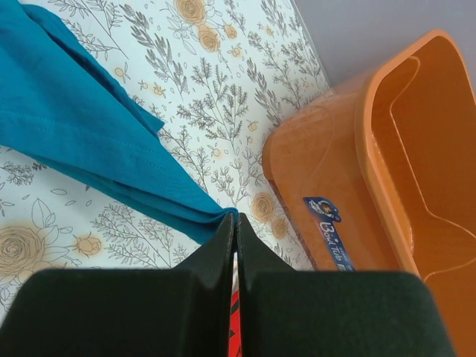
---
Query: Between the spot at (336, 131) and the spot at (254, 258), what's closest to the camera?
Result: That would be the spot at (254, 258).
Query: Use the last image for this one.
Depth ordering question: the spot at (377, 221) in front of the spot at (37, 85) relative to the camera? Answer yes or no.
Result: no
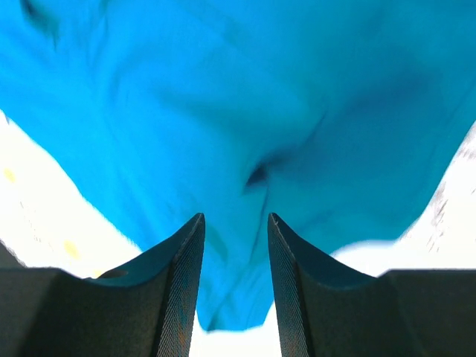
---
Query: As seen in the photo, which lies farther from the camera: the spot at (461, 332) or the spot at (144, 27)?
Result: the spot at (144, 27)
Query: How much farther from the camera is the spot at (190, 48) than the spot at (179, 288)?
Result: The gap is 4 inches.
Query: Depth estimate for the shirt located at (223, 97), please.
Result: Estimated at 7 inches.
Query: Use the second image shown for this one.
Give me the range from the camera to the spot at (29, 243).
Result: The depth is 14 inches.
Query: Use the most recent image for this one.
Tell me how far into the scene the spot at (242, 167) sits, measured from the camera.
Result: The depth is 8 inches.
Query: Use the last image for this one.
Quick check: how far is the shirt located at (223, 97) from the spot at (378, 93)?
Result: Looks like 4 inches.
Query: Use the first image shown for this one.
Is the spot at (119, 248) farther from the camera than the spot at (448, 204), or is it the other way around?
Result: the spot at (448, 204)
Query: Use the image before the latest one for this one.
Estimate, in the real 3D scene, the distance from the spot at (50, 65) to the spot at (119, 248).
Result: Straight line: 7 inches.
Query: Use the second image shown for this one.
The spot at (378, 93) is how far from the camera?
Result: That's 6 inches.
